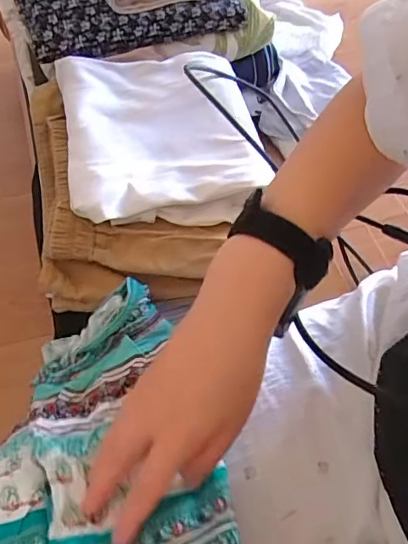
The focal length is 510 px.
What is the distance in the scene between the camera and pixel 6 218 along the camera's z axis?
114.0cm

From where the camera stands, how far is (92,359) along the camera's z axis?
0.408 m

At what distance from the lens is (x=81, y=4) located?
510 mm

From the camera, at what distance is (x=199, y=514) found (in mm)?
324

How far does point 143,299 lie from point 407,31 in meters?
0.271

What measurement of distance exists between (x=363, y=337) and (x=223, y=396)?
0.513ft

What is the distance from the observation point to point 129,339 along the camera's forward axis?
40.6cm

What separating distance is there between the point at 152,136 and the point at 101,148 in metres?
0.053

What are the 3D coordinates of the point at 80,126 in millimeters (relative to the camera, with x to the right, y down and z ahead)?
(-117, -138, 459)

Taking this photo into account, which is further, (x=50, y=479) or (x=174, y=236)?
(x=174, y=236)

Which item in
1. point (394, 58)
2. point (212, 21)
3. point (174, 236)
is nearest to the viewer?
point (394, 58)

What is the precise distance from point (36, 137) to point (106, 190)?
0.472 feet

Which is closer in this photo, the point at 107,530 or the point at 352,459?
the point at 107,530

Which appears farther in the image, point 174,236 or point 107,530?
point 174,236

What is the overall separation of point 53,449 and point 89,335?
9.2 cm

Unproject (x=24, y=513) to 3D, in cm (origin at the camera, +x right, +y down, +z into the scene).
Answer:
(-11.7, 15.3, 34.4)

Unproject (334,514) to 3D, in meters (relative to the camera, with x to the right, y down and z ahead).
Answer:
(0.088, 0.163, 0.374)

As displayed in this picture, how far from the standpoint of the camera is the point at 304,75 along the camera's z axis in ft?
2.296

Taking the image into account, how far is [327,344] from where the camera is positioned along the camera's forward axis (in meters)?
0.422

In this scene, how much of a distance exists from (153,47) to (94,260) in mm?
268

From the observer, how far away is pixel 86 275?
1.463ft

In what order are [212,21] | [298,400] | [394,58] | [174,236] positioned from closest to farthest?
[394,58] → [298,400] → [174,236] → [212,21]

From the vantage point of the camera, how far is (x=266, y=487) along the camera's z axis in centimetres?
37.5
